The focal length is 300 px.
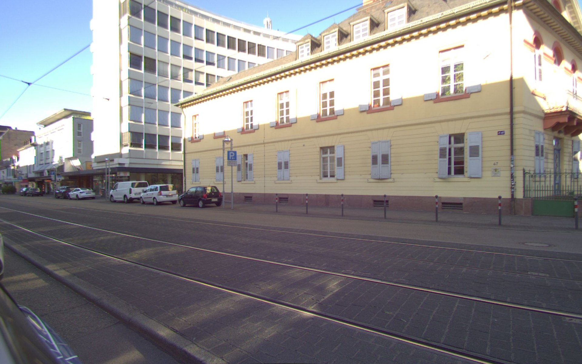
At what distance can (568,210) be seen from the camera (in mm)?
11843

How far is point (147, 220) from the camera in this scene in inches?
510

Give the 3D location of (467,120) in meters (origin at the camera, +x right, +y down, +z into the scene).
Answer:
(8.34, -2.71, 13.96)

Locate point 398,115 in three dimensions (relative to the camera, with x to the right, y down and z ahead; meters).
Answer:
(5.91, -3.35, 15.91)

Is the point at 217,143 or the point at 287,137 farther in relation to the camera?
the point at 217,143

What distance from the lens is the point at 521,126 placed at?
1269 centimetres

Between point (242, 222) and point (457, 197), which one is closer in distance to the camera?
point (242, 222)

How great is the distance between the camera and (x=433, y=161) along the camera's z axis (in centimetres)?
1486

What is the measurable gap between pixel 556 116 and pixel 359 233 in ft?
38.6

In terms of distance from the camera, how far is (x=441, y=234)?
882cm

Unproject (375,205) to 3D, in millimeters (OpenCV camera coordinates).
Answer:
(4933, 1336, 16854)

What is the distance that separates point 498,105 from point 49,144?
73.5 meters

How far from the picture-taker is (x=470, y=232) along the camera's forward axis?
362 inches

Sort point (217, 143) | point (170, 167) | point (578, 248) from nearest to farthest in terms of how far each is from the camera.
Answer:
point (578, 248) < point (217, 143) < point (170, 167)

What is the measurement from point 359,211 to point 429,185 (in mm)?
3590

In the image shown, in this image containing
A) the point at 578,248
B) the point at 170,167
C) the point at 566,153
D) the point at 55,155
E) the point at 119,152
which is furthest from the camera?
the point at 55,155

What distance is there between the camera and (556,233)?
8.85 metres

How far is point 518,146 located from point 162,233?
1431 cm

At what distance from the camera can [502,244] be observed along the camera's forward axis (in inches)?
279

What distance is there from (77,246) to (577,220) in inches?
622

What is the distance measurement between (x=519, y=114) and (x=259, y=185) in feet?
51.0

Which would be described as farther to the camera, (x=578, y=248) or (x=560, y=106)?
(x=560, y=106)

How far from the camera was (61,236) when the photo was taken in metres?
8.76
